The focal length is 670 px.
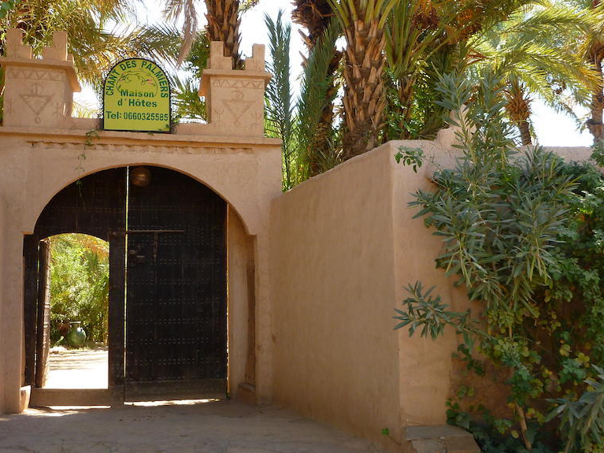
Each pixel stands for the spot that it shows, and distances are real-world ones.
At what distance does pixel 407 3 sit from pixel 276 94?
8.91ft

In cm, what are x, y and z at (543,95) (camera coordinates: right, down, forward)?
(518, -280, 1452)

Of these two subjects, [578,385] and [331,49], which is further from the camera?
[331,49]

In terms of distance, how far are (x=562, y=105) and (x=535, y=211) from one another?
635 inches

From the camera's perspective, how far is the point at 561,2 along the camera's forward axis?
662 inches

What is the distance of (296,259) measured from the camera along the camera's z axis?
23.7ft

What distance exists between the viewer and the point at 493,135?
474cm

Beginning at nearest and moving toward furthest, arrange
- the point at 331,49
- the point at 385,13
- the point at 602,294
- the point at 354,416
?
the point at 602,294, the point at 354,416, the point at 385,13, the point at 331,49

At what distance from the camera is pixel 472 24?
9545mm

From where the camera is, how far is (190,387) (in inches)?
335

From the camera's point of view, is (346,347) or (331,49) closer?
(346,347)

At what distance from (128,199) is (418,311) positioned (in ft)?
16.7

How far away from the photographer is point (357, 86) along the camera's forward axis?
8159 mm

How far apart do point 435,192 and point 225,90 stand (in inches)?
156

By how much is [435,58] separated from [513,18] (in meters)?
2.82

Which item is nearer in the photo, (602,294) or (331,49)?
(602,294)

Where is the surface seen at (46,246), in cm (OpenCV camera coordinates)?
(-329, 25, 851)

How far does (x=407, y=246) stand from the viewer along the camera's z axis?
16.3ft

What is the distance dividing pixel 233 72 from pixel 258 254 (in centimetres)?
226

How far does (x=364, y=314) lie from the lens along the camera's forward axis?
17.9ft

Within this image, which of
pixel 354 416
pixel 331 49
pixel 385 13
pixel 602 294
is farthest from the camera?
pixel 331 49

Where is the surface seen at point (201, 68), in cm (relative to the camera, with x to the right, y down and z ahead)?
(-178, -278, 1177)

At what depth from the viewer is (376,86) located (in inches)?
322
